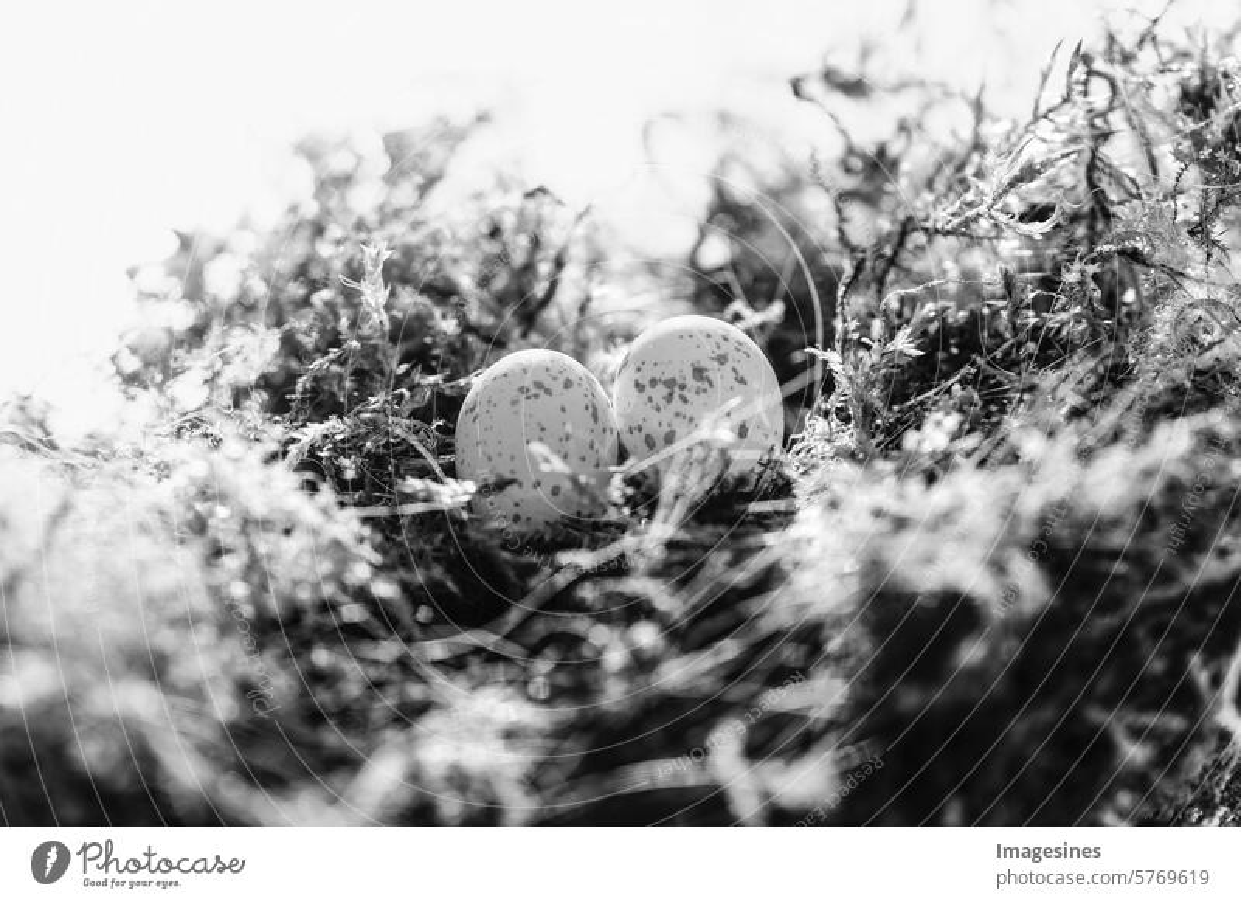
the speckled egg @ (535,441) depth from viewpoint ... 25.3 cm
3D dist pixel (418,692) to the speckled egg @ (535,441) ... 5.4 cm
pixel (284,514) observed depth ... 22.9 cm
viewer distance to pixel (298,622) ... 21.8 cm
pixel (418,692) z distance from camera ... 21.2 cm
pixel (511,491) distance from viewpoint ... 25.5 cm
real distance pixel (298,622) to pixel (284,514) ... 1.8 cm
